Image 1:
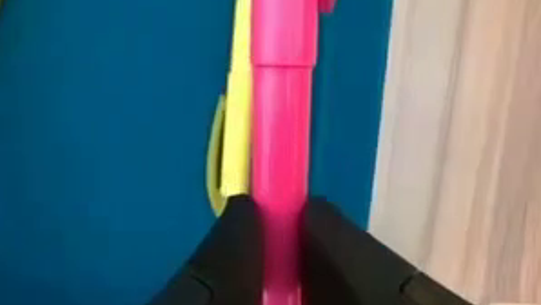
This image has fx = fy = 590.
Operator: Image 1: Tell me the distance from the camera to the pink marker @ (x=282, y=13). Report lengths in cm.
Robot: ~9.4 cm.
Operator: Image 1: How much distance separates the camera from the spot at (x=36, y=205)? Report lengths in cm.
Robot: ~24.8 cm.
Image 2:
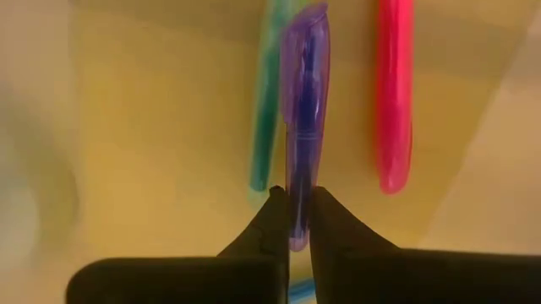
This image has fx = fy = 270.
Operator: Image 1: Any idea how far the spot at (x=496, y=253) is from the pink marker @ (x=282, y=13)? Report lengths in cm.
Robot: ~20.0 cm.
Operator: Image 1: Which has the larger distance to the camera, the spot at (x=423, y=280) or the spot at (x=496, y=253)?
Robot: The spot at (x=496, y=253).
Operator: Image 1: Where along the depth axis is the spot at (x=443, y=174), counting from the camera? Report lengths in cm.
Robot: ~25.0 cm.
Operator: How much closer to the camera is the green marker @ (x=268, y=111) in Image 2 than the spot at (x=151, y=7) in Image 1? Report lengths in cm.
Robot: 11.9 cm.
